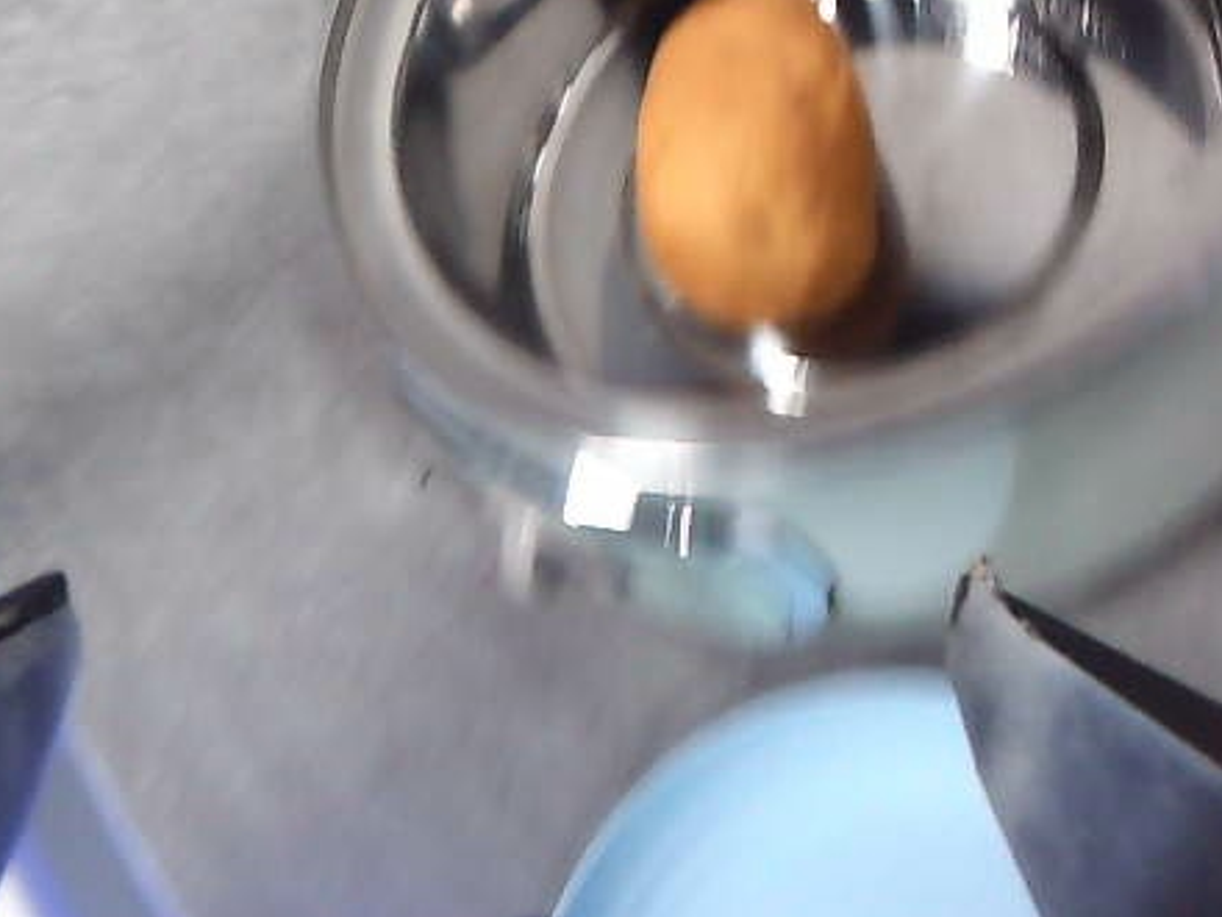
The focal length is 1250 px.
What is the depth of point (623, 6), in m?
0.389
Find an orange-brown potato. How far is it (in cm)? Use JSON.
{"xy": [754, 162], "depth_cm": 30.2}
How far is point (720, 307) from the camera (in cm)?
31.7
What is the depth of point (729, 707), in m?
0.354
